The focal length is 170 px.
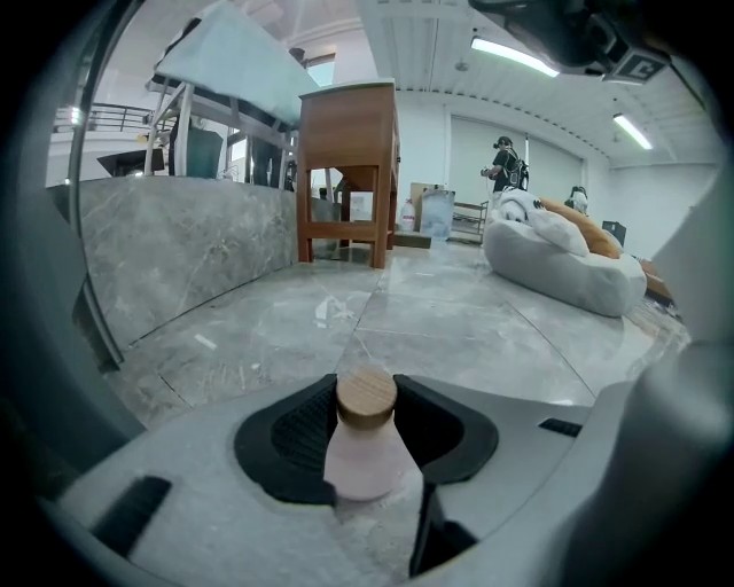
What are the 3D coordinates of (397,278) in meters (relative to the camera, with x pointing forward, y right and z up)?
(0.595, 0.107, 0.044)

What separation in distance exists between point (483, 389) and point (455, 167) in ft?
12.56

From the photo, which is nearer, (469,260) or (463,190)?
(469,260)

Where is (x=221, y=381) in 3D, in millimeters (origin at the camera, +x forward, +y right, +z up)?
(168, -184, -115)

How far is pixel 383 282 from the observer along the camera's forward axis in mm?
545

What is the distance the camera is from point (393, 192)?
0.99 metres

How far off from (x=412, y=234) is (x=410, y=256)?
0.52 metres

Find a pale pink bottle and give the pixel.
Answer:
[366,458]

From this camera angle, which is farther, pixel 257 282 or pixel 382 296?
pixel 257 282

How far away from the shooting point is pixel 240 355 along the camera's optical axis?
0.21m

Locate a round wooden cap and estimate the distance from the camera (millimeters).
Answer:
(368, 396), 83 millimeters

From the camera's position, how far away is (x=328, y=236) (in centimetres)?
69.0

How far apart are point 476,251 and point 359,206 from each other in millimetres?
2248

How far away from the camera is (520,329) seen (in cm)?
29.5

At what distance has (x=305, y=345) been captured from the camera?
0.825 ft

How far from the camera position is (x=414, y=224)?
2889 mm

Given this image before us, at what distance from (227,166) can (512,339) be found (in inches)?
247.93

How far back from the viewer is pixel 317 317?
333mm

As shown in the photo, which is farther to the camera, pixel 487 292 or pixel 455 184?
pixel 455 184
